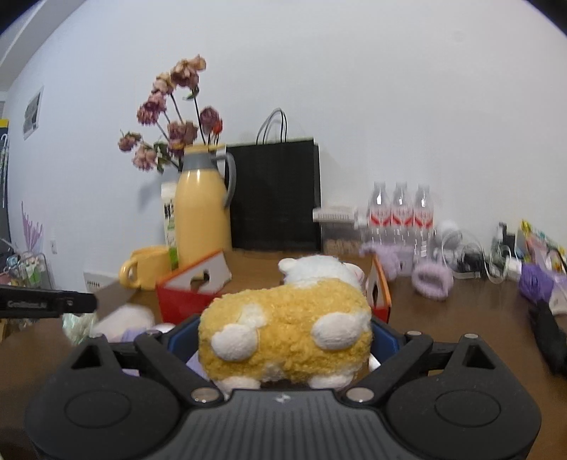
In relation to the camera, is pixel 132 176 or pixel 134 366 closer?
pixel 134 366

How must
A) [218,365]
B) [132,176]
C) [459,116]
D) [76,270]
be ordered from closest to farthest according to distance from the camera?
1. [218,365]
2. [459,116]
3. [132,176]
4. [76,270]

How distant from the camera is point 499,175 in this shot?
22.47 inches

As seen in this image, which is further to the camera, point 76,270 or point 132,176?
point 76,270

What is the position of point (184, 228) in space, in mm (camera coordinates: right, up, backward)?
(-231, 62, -580)

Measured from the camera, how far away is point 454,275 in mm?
575

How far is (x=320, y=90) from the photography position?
2.162ft

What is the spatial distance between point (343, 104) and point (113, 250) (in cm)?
110.3

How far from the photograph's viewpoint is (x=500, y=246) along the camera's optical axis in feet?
1.855

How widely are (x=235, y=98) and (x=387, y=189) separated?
1.807 ft

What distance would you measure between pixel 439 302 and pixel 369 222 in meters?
0.305

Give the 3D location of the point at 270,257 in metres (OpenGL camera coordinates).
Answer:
(-0.028, -0.005, -0.549)

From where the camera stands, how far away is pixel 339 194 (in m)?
0.727

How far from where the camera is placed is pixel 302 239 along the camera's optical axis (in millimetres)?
666

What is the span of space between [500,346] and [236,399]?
0.404m

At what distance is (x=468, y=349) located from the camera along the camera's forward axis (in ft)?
0.234

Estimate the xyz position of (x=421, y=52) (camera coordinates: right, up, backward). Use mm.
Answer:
(416, 616, -536)

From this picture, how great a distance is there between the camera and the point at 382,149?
661mm

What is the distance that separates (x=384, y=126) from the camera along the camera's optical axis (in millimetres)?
641

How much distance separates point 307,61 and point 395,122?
0.325 meters

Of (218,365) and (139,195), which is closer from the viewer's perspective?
(218,365)

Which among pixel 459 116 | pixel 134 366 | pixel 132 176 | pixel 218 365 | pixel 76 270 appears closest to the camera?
pixel 134 366

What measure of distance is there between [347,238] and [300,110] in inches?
15.92
